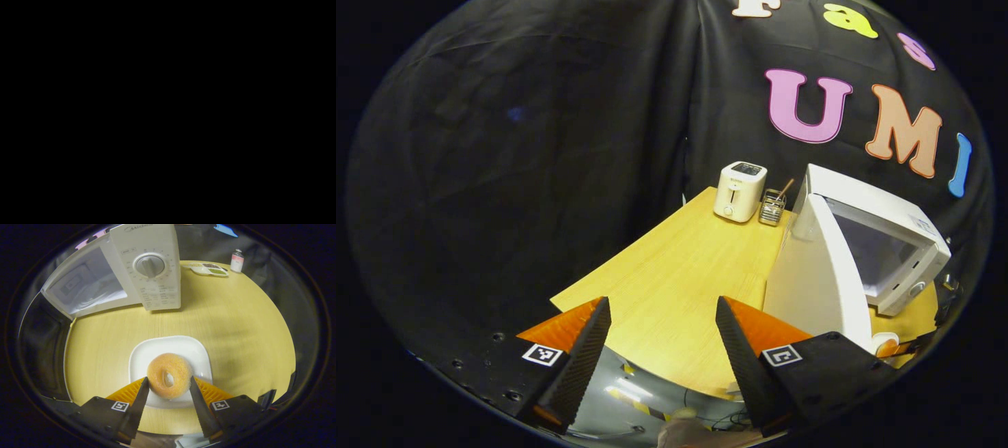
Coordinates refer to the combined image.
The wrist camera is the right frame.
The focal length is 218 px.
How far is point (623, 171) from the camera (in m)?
0.622
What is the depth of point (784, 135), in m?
0.691
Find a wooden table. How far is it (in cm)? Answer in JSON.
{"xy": [672, 277], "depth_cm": 42.5}
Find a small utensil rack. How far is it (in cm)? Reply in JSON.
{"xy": [773, 204], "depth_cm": 66.5}
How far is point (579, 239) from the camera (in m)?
0.565
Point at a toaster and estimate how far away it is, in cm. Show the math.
Position in the image: (737, 190)
Opposite edges: (717, 185), (760, 197)
Size in the image = √((760 - 717)² + (197 - 185)²) = 45 px
Real size ≈ 13.6 cm
Distance = focal length × real size / size in the image = 218 × 13.6 / 45 = 65.9 cm
